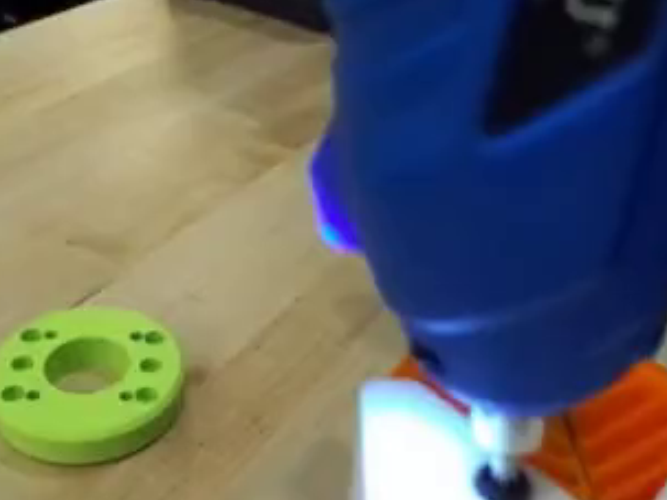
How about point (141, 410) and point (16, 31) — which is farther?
point (16, 31)

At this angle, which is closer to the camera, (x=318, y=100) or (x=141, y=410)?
(x=141, y=410)

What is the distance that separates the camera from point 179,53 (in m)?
0.72

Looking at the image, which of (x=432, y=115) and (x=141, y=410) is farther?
(x=141, y=410)

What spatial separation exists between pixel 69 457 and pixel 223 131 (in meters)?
0.33

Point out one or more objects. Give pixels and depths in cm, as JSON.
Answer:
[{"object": "lime-green disc", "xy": [84, 388], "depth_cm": 37.8}]

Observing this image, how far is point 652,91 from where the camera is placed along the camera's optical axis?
0.10m

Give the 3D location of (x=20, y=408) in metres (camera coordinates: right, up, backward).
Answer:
(-0.135, -0.069, -0.343)

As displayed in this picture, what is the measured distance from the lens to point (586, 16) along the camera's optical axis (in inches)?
3.83

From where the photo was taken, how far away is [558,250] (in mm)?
110

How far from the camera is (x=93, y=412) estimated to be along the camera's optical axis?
34.5 centimetres

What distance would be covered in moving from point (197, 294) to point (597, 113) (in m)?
0.37

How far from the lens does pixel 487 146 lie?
0.10 m

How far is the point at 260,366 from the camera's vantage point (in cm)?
40.7

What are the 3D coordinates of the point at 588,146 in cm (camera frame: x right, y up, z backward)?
(3.2, 1.3, -10.2)

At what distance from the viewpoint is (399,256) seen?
0.389 ft

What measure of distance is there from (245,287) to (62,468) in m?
0.15
